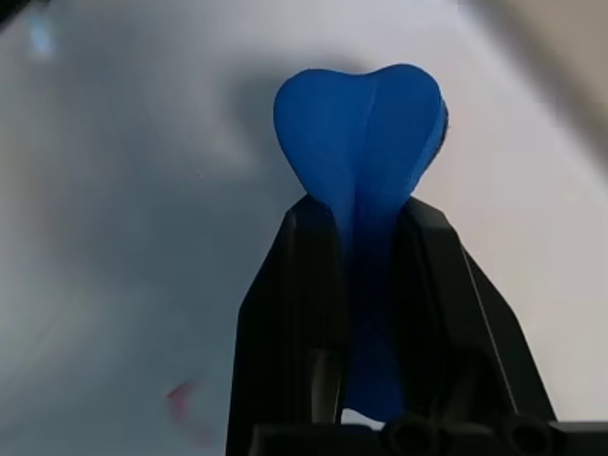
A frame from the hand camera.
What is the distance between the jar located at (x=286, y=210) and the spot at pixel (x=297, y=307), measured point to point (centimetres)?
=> I don't see any jar in this image.
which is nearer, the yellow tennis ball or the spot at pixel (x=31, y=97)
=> I can't find the yellow tennis ball in this picture.
From where this photo was taken, how far away is the small bright blue eraser (centimetres)?
=> About 12.8 centimetres.
